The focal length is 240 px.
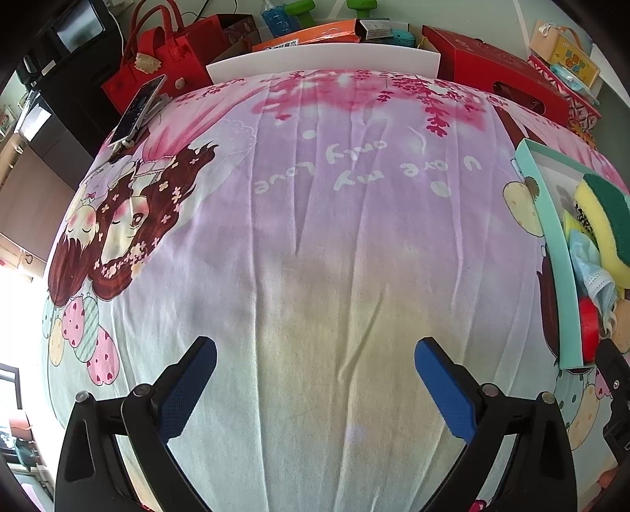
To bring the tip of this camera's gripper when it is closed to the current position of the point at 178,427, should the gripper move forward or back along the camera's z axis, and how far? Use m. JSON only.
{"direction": "back", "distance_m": 0.068}

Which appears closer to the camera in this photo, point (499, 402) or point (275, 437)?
point (499, 402)

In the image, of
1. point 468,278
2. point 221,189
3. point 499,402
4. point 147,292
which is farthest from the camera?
point 221,189

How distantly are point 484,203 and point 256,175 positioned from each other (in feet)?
0.656

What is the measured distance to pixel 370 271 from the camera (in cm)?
15.4

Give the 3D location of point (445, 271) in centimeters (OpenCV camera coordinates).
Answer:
(8.9, 0.0, 14.7)

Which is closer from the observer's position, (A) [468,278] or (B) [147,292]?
(A) [468,278]

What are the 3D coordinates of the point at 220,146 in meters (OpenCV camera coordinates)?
(-0.101, -0.135, 0.223)

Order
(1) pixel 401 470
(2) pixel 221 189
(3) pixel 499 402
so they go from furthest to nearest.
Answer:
(2) pixel 221 189, (1) pixel 401 470, (3) pixel 499 402

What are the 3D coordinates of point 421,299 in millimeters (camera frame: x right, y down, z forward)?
(69, 18, 143)

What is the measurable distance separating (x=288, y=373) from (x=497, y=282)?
0.157 meters

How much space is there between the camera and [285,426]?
125 mm

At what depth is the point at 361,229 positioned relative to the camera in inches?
6.54

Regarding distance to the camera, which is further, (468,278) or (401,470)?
(468,278)

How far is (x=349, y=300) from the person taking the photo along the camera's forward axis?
0.150 metres

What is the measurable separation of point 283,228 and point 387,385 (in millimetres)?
127

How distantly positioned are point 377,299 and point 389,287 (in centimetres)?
1.1

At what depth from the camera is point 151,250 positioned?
0.185 m

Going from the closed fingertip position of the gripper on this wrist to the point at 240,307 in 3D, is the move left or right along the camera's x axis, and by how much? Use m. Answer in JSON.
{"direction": "left", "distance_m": 0.049}

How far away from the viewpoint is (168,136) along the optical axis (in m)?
0.257

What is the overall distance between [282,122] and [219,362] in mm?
237

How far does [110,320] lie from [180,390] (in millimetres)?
172

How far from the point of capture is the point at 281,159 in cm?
20.2

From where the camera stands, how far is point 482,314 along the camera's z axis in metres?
0.133

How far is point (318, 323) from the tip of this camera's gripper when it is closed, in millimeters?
17

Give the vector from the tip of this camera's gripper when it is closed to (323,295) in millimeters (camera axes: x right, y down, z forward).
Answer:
(6, -20, 22)

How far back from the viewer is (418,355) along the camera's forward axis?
0.105 meters
